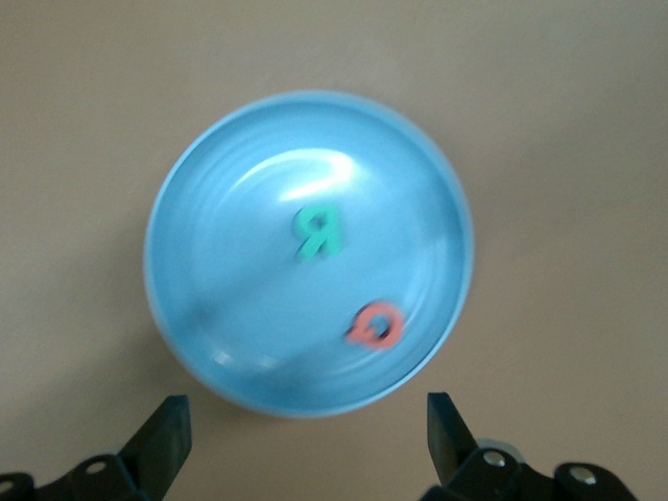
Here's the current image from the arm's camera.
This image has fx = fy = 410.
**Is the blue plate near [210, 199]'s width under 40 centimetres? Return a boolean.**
true

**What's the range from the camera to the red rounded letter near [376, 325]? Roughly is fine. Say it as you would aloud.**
twenty-seven centimetres

